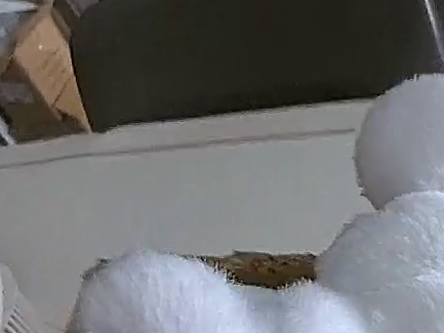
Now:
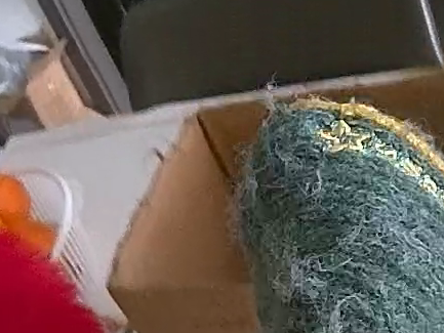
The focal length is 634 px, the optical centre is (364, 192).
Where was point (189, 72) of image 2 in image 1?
[157, 85]
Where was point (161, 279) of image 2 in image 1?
out of view
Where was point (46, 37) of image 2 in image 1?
out of view
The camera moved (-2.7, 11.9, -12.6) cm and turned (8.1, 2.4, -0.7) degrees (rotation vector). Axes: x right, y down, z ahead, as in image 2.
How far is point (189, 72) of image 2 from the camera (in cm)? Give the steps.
Match in image 1: (157, 85)
Lens distortion: too large to triangulate
Estimated depth ≈ 70.6 cm
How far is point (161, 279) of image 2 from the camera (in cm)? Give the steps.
Match in image 1: out of view, so can't triangulate
Estimated depth ≈ 32.7 cm
